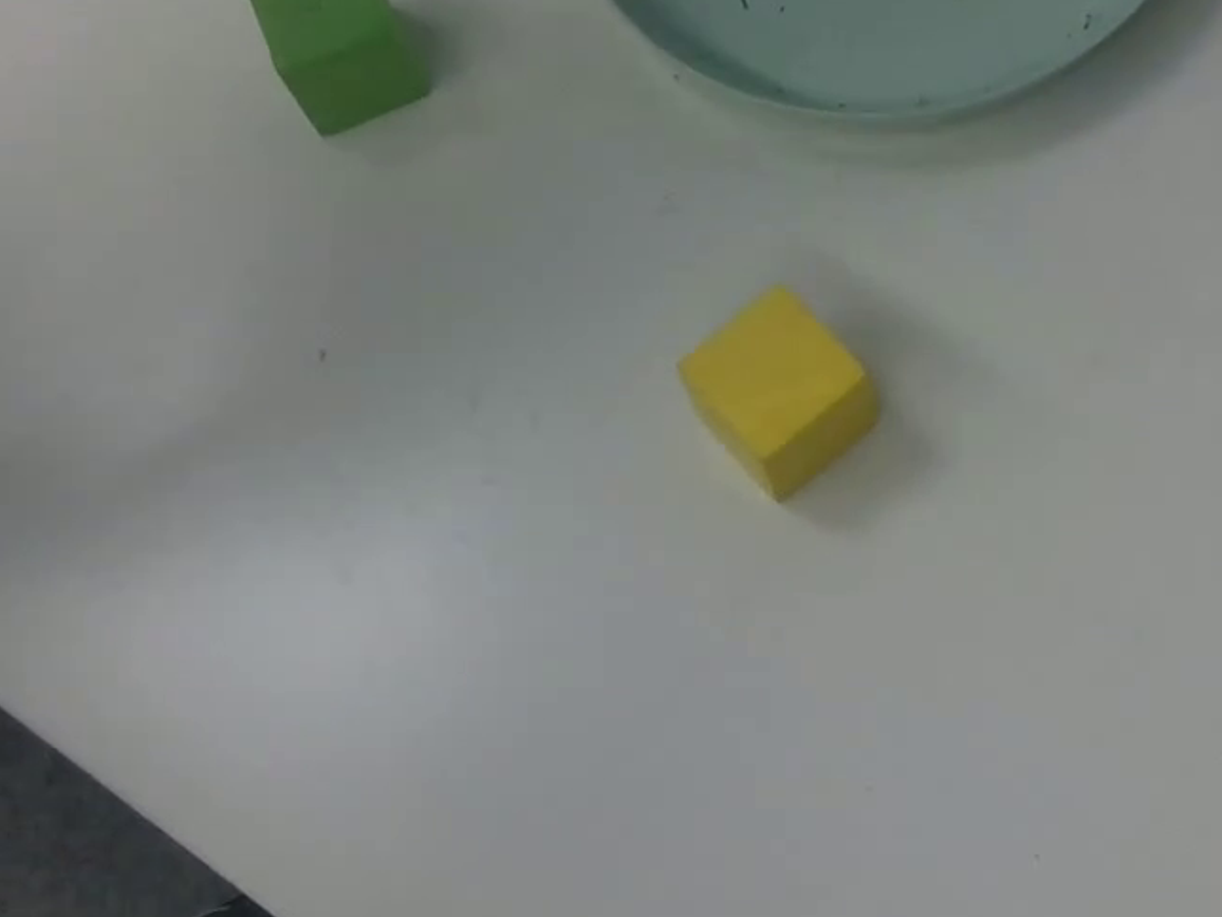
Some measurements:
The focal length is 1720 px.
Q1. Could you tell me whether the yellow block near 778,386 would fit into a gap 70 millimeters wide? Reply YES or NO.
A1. YES

